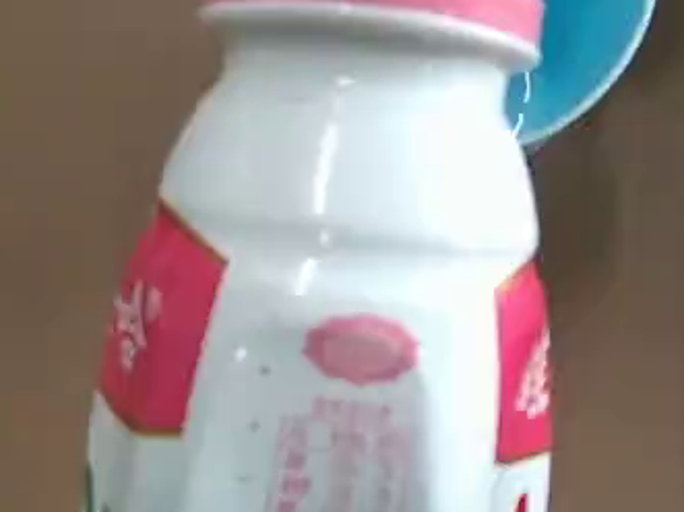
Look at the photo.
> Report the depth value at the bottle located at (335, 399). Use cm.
It's roughly 8.3 cm from the lens.
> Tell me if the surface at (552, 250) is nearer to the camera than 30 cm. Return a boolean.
True
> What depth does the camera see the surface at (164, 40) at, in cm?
Somewhere near 25.3 cm.
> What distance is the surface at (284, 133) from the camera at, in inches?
3.5 in, roughly.
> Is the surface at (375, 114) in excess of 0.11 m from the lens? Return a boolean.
False
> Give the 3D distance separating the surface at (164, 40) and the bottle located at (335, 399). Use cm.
Approximately 19.7 cm.
